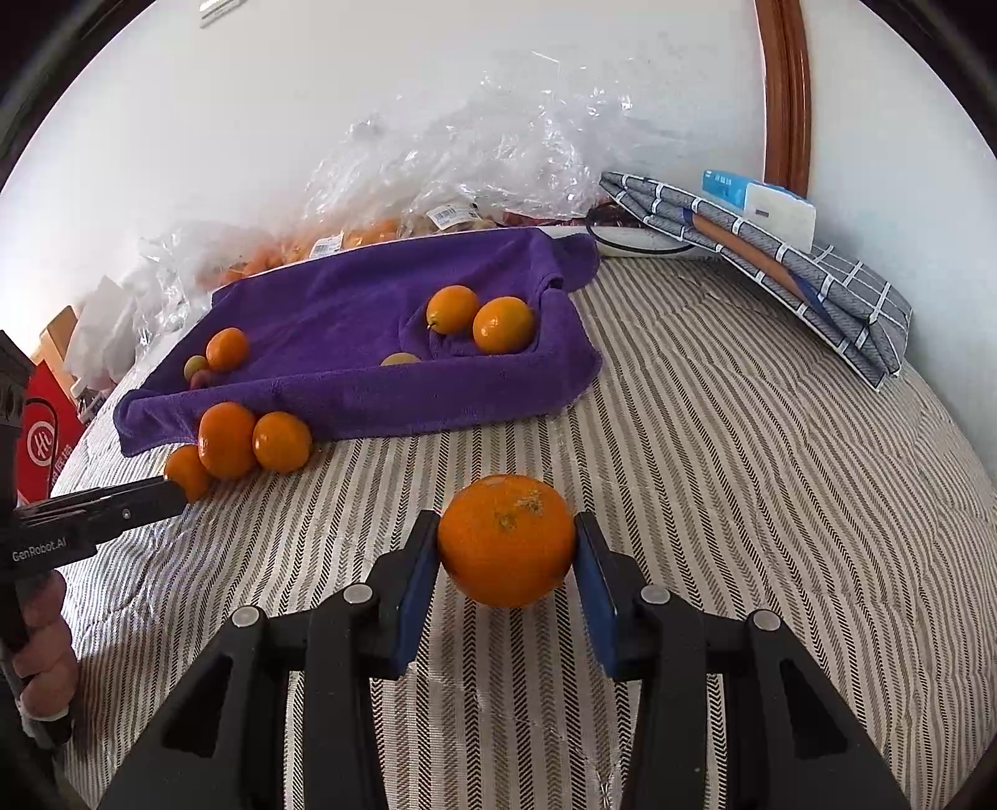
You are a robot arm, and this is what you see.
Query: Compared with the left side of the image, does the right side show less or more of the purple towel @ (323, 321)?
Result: less
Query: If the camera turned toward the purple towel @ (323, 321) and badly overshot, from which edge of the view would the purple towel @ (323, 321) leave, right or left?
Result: right
